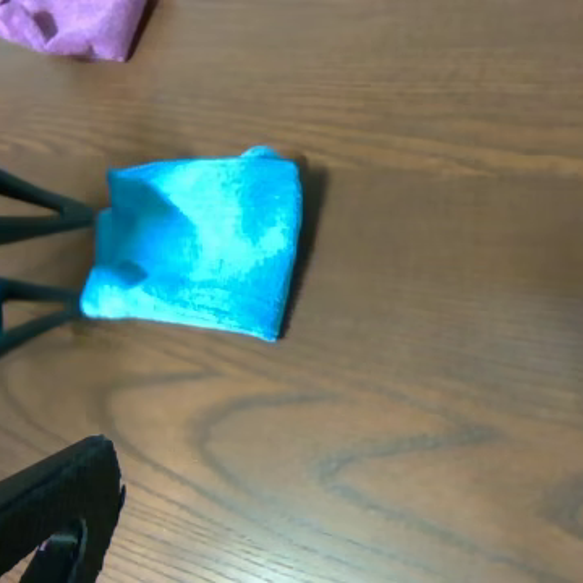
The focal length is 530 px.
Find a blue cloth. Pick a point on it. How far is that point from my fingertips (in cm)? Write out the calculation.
Where the fingertips would meet: pixel (364, 482), depth ≈ 9.5 cm
Blue cloth: pixel (200, 221), depth ≈ 39.1 cm
Ahead = object depth - fingertip depth = 39.1 - 9.5 = 29.6 cm
Right of the fingertips ≈ -12.3 cm
Down from the fingertips ≈ -8.6 cm
Distance = sqrt(ahead^2 + right^2 + down^2) = sqrt(29.6^2 + (-12.3)^2 + (-8.6)^2) = 33.2 cm
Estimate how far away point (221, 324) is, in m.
0.36
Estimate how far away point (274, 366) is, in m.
0.36
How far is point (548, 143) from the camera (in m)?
0.38
